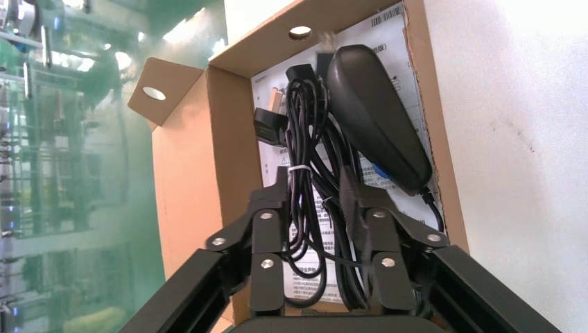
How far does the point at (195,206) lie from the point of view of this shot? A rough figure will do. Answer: about 33 centimetres
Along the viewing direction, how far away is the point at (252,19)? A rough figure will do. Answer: about 34 centimetres
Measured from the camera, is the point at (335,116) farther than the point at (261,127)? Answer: no
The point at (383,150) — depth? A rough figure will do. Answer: about 18 centimetres
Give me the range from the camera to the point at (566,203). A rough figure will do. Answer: about 17 centimetres
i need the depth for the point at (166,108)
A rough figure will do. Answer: about 38 centimetres
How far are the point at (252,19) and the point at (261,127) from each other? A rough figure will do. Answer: about 15 centimetres
